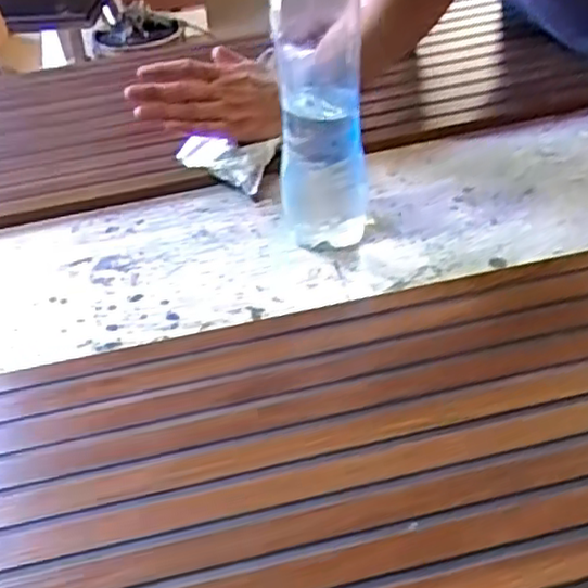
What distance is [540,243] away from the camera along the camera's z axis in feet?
2.353

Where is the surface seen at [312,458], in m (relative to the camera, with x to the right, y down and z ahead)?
(0.013, 0.113, 0.519)

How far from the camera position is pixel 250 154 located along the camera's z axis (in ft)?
2.801

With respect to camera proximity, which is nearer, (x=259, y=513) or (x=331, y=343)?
(x=259, y=513)

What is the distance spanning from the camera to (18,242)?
2.501 ft

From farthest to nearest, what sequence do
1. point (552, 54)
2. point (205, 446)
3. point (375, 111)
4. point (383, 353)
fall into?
point (552, 54)
point (375, 111)
point (383, 353)
point (205, 446)

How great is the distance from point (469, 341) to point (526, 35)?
2.495 feet

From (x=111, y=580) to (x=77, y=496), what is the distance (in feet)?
0.236

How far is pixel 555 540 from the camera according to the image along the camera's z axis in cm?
46.3

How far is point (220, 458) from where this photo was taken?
20.45 inches

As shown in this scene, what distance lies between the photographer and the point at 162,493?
0.498 meters

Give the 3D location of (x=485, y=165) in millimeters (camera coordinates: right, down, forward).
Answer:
(212, -143, 854)

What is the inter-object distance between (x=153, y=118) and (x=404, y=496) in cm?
53.5

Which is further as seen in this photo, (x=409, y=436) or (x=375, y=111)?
(x=375, y=111)

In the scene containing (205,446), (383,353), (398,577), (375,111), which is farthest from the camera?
(375,111)

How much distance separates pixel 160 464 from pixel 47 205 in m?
0.395

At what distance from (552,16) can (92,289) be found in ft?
2.365

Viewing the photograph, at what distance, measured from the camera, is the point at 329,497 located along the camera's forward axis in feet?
1.617

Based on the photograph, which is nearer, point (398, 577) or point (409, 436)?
point (398, 577)

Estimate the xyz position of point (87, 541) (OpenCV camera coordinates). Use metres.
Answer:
(-0.131, 0.158, 0.471)

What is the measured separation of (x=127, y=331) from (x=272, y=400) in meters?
0.167

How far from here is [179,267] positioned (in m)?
0.726

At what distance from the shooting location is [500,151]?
2.880ft
